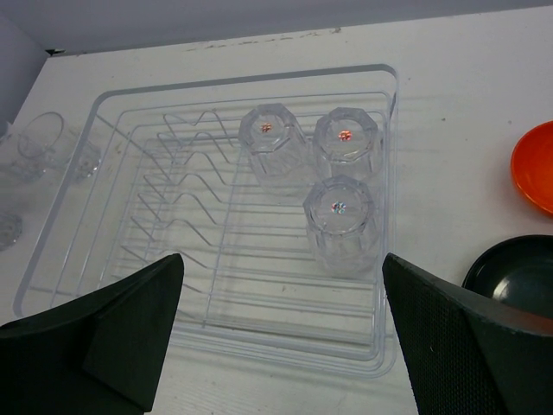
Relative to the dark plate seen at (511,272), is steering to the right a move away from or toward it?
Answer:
Toward
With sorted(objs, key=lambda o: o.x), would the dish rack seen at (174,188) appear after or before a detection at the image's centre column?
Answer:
Before
